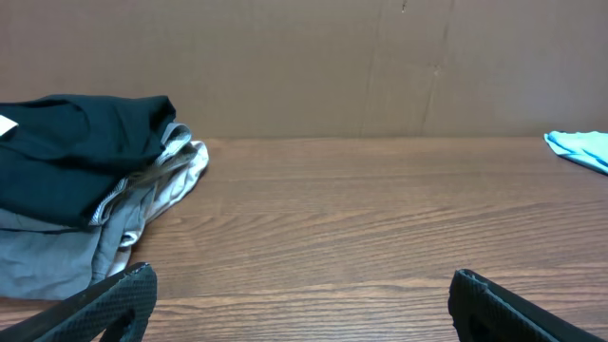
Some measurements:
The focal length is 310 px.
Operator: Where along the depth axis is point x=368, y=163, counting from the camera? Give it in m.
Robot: roughly 0.550 m
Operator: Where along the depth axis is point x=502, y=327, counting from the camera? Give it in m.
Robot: roughly 0.072 m
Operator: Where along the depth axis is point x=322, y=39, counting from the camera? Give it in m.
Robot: roughly 0.549 m
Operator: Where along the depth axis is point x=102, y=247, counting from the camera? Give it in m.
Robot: roughly 0.278 m
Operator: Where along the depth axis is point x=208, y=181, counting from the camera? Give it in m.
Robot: roughly 0.466 m
